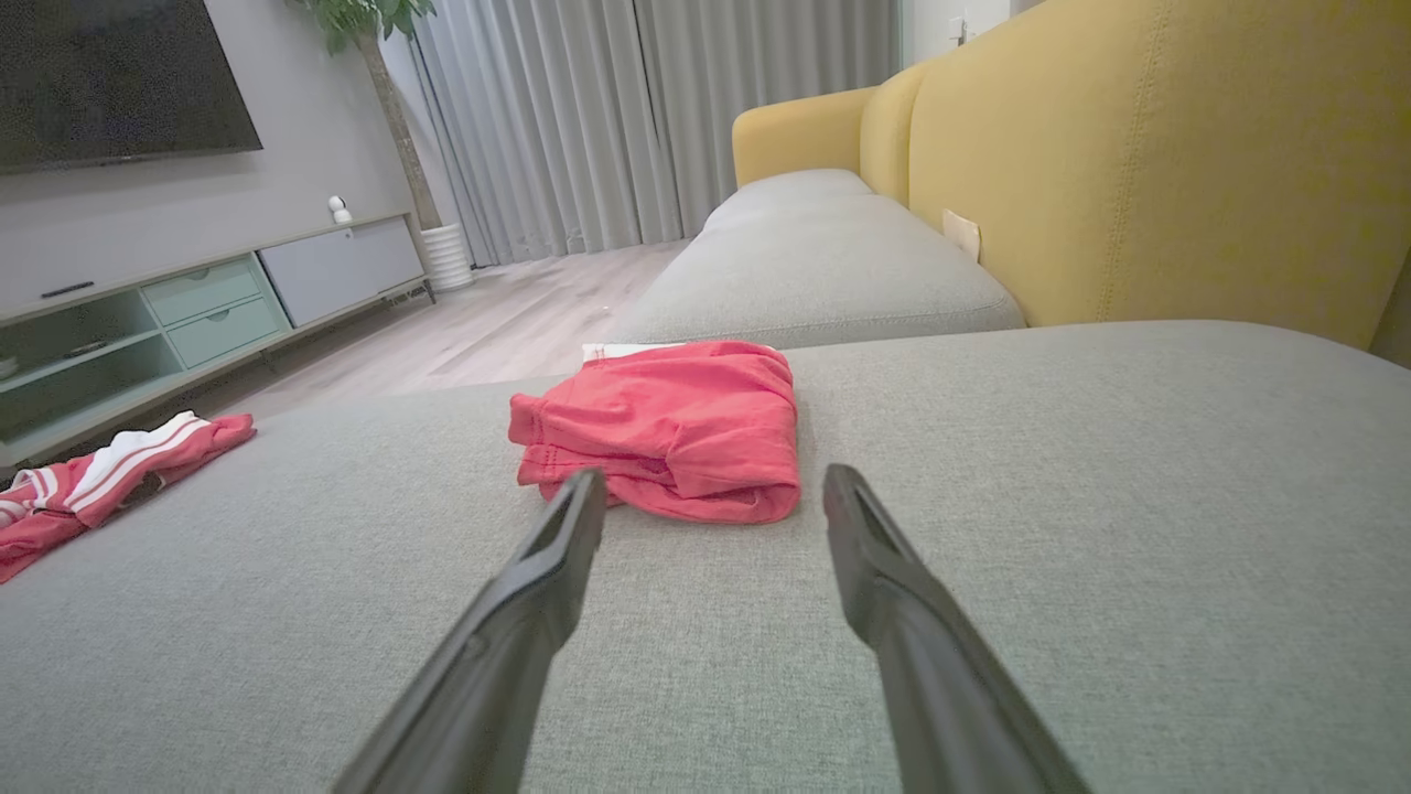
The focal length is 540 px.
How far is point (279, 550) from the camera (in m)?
0.32
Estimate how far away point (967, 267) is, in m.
0.74
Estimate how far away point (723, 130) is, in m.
3.47
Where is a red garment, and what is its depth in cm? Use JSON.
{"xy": [671, 436], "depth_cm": 27.0}
